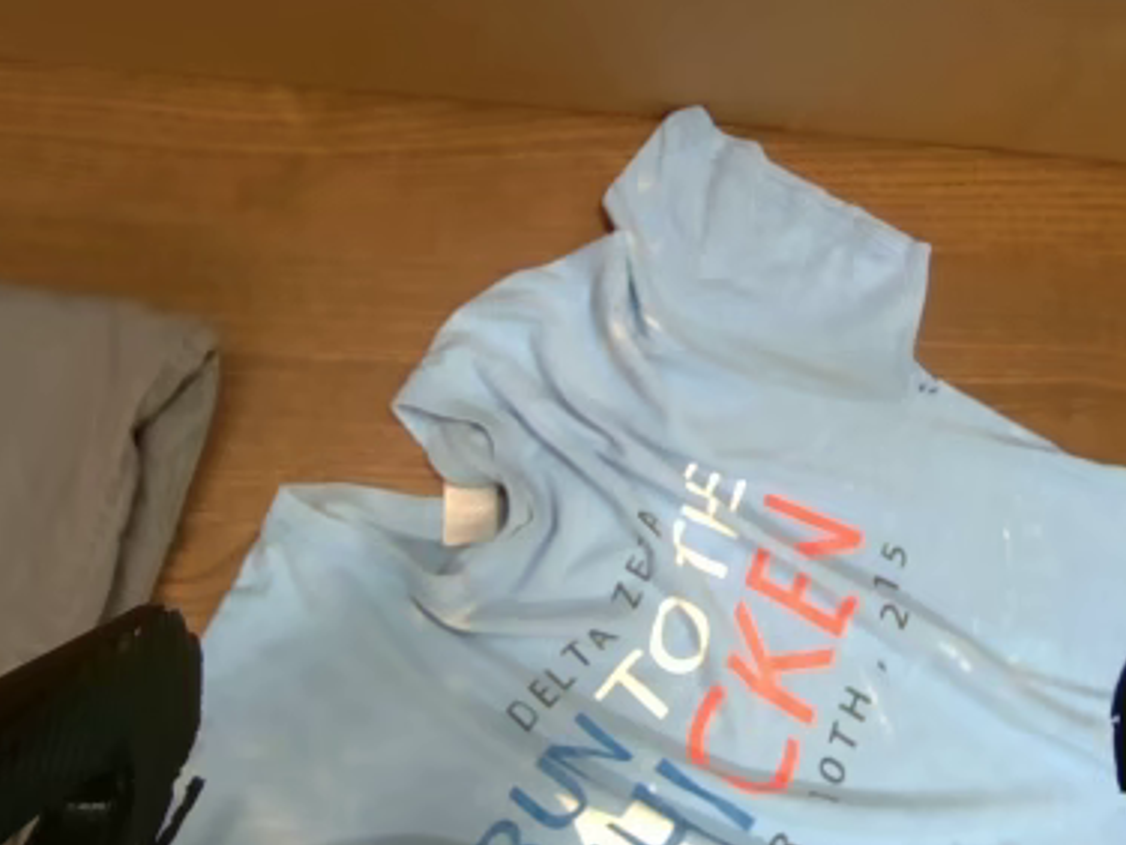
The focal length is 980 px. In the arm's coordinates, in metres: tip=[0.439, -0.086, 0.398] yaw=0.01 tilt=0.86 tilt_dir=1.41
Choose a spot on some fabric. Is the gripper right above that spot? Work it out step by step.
Fabric: pixel (771, 645)
Spot straight below the gripper: (500, 702)
Error right in the image ≈ 0.134 m
Error up in the image ≈ 0.029 m
Image right, in the arm's axes = (cos(yaw), sin(yaw)) = (cos(0.01), sin(0.01)) = (1.000, 0.010)
Image up, in the arm's axes = (-sin(yaw), cos(yaw)) = (-0.010, 1.000)
Move = error right × image right + error up × image up = 0.134 × (1.000, 0.010) + 0.029 × (-0.010, 1.000) = (0.134, 0.030) m
Goal = tip + move = (0.439, -0.086) + (0.134, 0.030) = (0.573, -0.056) m
Length of the move = √(0.134² + 0.030²) = 0.137 m
Lined up (within 0.02 m)? 0.137 ≥ 0.02, so no
